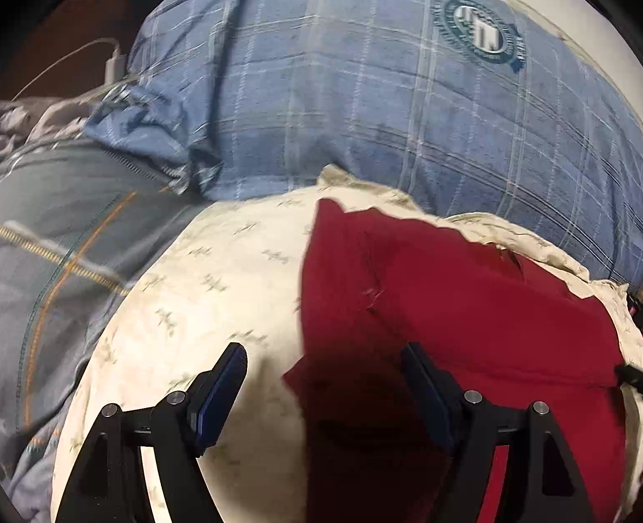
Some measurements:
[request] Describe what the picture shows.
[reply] Black gripper jaws are at the bottom of the view, in front of a dark red cloth on cream printed fabric, with blue plaid fabric behind and grey fabric with orange stitching on the left.
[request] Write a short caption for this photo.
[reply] Two black grippers reach toward a pile of cream, red, blue plaid and grey fabrics.
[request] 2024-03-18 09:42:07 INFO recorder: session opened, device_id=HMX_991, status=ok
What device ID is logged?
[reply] HMX_991
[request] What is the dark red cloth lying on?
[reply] The dark red cloth is lying on a cream fabric with a small leafy print.
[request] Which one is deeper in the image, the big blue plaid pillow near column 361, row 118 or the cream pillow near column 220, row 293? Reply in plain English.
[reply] Of the cream pillow near column 220, row 293 and the big blue plaid pillow near column 361, row 118, the one sitting further away is the big blue plaid pillow.
